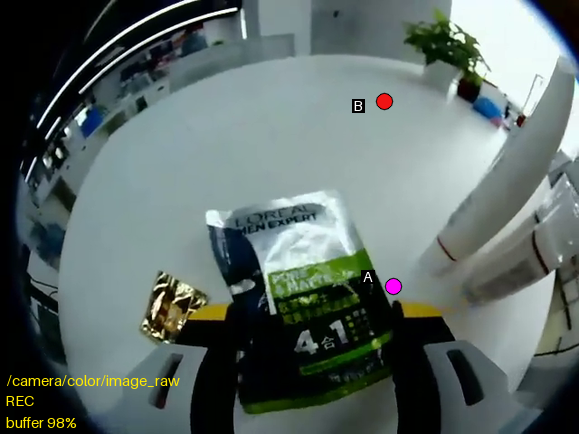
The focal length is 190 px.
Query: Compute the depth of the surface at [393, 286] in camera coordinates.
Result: roughly 4.8 in
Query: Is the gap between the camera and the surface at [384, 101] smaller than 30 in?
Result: yes
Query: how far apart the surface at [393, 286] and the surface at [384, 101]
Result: roughly 13.8 in
